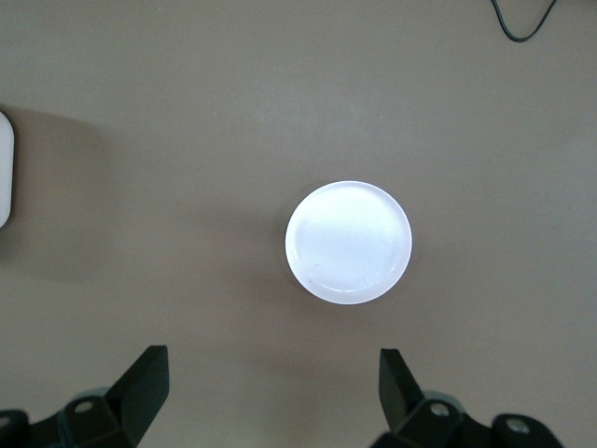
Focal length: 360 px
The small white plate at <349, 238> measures 18.6 cm across.
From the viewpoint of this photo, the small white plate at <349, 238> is 54.6 cm away.
